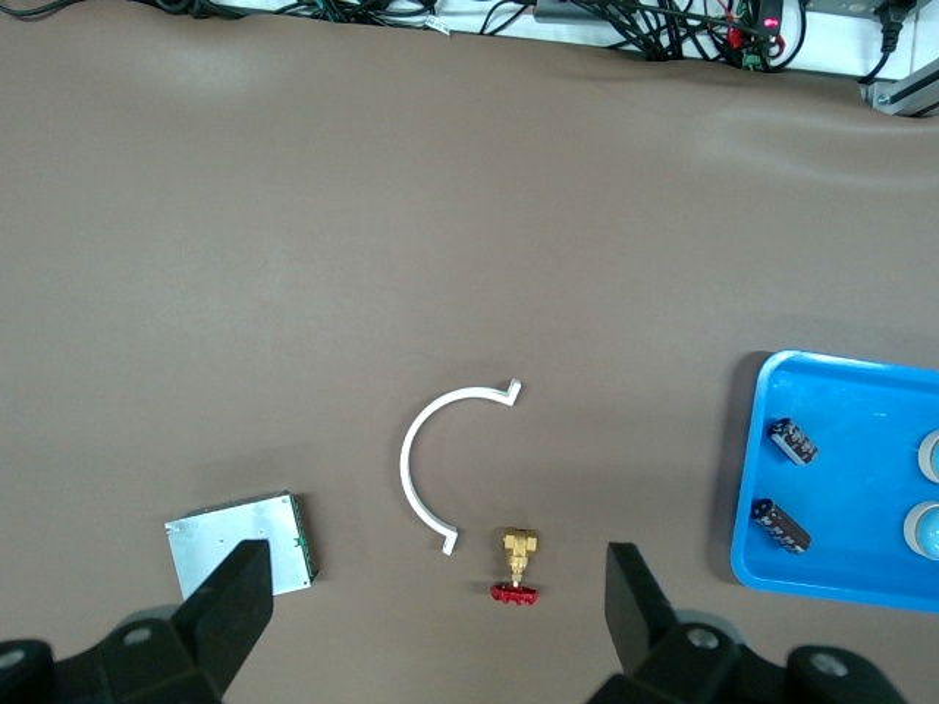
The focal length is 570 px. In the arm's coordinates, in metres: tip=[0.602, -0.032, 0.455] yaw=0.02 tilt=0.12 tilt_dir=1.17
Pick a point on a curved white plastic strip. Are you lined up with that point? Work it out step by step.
Curved white plastic strip: at (506, 396)
Going straight down, the gripper lands at: (445, 425)
Offset right in the picture ≈ 0.066 m
Offset up in the picture ≈ 0.031 m
Picture right, in the arm's axes = (cos(yaw), sin(yaw)) = (cos(0.02), sin(0.02)) = (1.000, 0.020)
Picture up, in the arm's axes = (-sin(yaw), cos(yaw)) = (-0.020, 1.000)
Move = offset right × picture right + offset up × picture up = 0.066 × (1.000, 0.020) + 0.031 × (-0.020, 1.000) = (0.065, 0.032) m
Goal = tip + move = (0.602, -0.032) + (0.065, 0.032) = (0.667, 0.000) m
Length of the move = √(0.065² + 0.032²) = 0.072 m
Lined up (within 0.02 m)? 0.072 ≥ 0.02, so no
